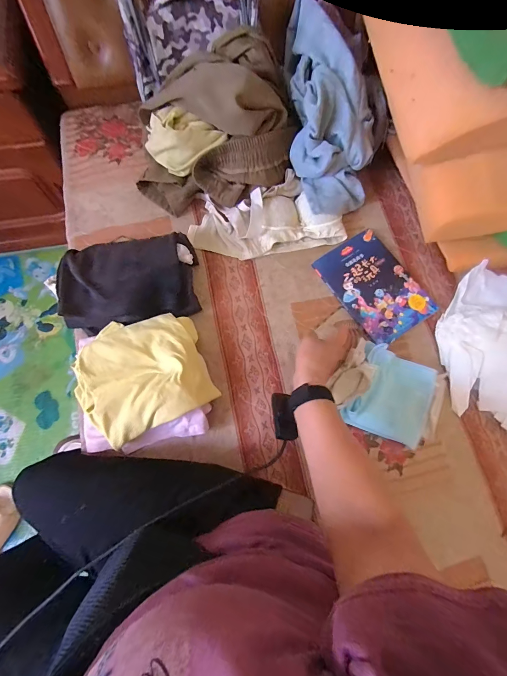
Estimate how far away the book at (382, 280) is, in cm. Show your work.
Edges: (339, 245), (410, 330)
Physical span: about 22.1 cm
Span in pixels = sqrt((410 - 339)^2 + (330 - 245)^2) = 111 px
Focal length: about 310 px
Depth = focal length * physical span / span in pixels = 310 * 22.1 / 111 = 61.7 cm
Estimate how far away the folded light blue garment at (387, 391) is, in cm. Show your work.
Edges: (340, 405), (424, 438)
Physical span: about 15.7 cm
Span in pixels = sqrt((424 - 340)^2 + (438 - 405)^2) = 90 px
Depth = focal length * physical span / span in pixels = 310 * 15.7 / 90 = 54.1 cm
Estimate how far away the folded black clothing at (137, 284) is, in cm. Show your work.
Edges: (56, 292), (198, 264)
Physical span: about 27.0 cm
Span in pixels = sqrt((198 - 56)^2 + (292 - 264)^2) = 145 px
Depth = focal length * physical span / span in pixels = 310 * 27.0 / 145 = 57.7 cm
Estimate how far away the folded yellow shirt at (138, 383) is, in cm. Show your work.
Edges: (79, 406), (198, 334)
Physical span: about 23.2 cm
Span in pixels = sqrt((198 - 79)^2 + (406 - 334)^2) = 139 px
Depth = focal length * physical span / span in pixels = 310 * 23.2 / 139 = 51.7 cm
